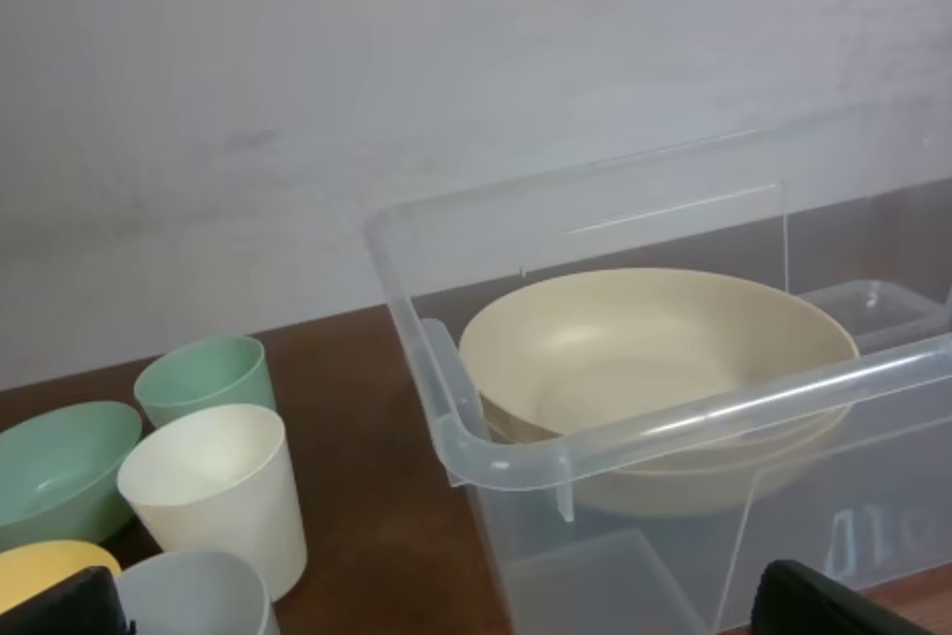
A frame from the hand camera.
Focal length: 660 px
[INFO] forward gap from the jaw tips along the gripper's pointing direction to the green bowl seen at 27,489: 28 cm
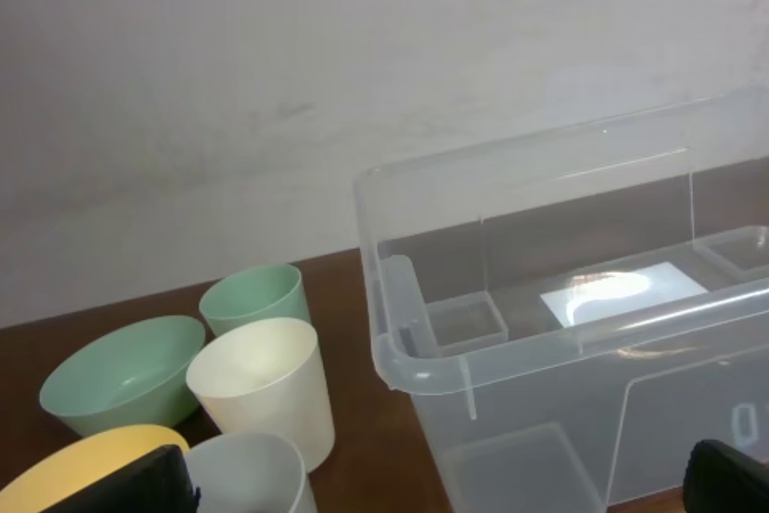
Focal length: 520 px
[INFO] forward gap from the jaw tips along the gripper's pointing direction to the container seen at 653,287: 33 cm
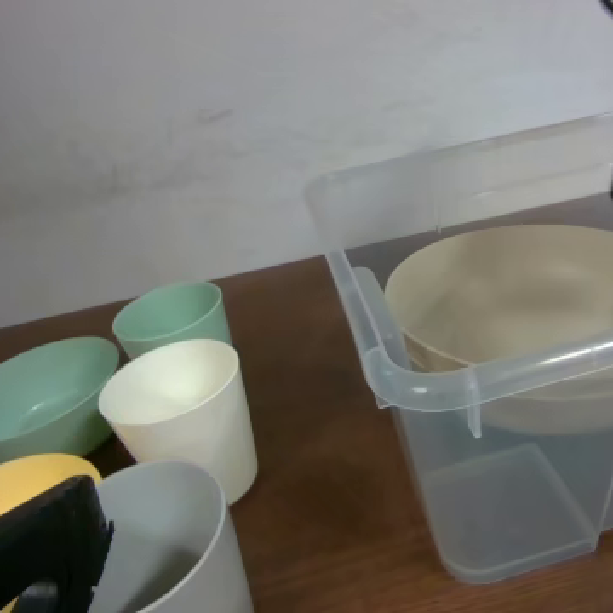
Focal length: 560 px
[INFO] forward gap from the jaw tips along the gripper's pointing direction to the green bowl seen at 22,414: 28 cm
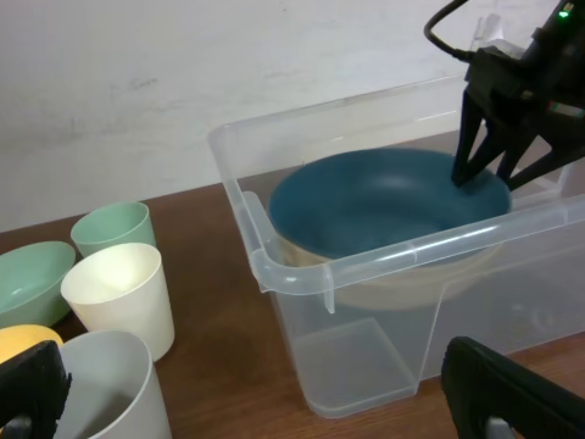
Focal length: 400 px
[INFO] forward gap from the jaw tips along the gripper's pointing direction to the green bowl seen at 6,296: 28 cm
